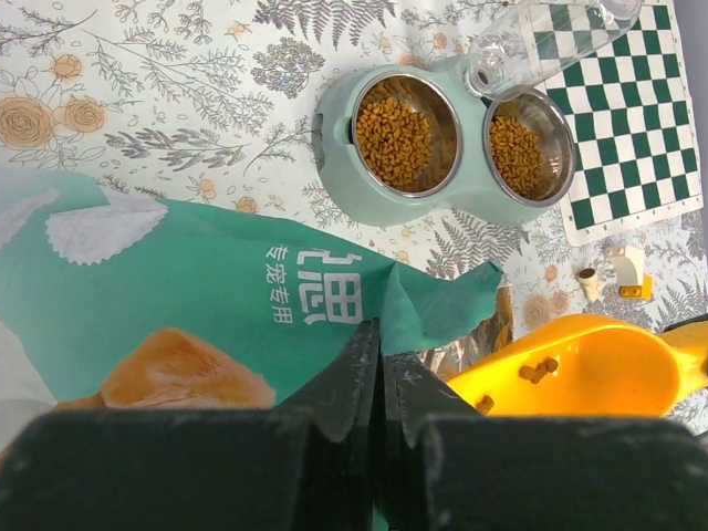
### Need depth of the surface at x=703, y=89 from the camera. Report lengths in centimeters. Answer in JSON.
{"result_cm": 72.1}

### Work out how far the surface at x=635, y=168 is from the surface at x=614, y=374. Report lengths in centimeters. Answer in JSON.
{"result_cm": 57.4}

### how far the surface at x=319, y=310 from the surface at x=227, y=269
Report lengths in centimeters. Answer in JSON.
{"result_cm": 3.7}

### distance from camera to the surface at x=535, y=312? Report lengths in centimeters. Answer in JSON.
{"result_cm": 56.5}

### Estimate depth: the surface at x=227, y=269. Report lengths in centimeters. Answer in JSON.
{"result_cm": 16.9}

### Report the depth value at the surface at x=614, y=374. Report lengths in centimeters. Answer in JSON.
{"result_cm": 19.6}

